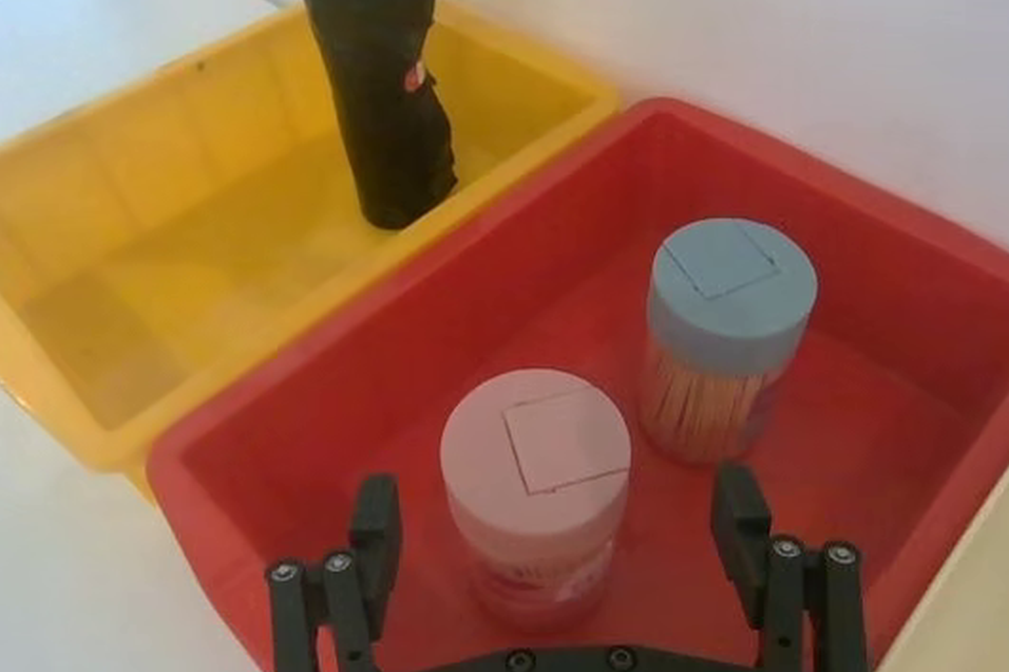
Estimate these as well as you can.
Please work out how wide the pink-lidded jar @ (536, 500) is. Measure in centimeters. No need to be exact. 4
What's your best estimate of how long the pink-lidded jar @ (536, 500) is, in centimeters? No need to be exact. 7
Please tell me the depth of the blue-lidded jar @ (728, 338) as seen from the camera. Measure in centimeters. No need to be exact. 21
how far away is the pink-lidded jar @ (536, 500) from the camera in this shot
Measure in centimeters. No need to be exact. 18
